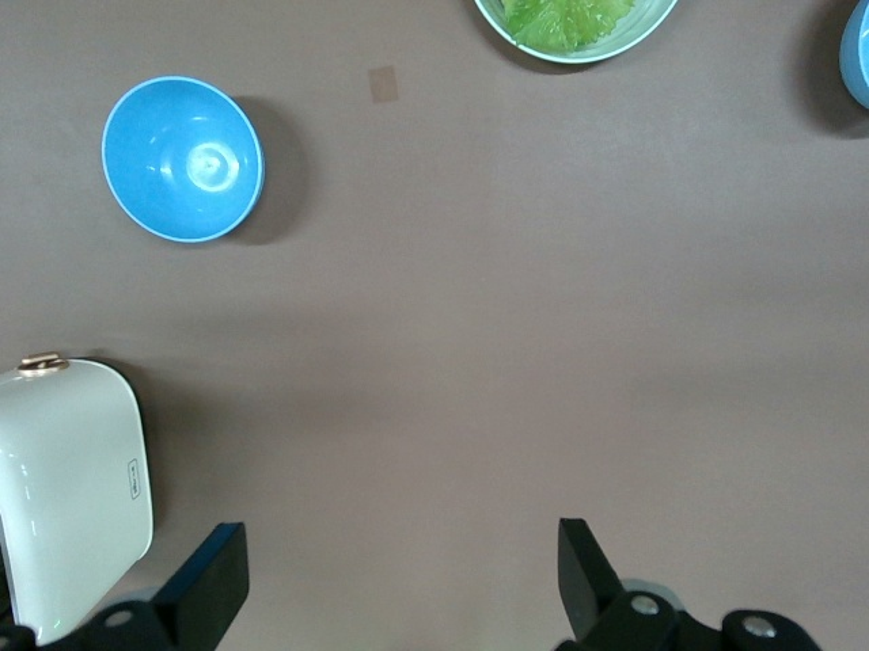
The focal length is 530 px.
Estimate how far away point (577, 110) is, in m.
0.482
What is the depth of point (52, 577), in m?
0.422
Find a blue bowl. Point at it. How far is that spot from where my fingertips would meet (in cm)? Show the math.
Where the fingertips would meet: at (405, 530), depth ≈ 16.4 cm
Blue bowl: at (182, 152), depth ≈ 48.3 cm
Ahead = object depth - fingertip depth = 48.3 - 16.4 = 31.9 cm
Right of the fingertips ≈ -22.7 cm
Down from the fingertips ≈ -22.8 cm
Distance = √(ahead² + right² + down²) = √(31.9² + (-22.7)² + (-22.8)²) = 45.3 cm
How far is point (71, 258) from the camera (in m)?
0.514
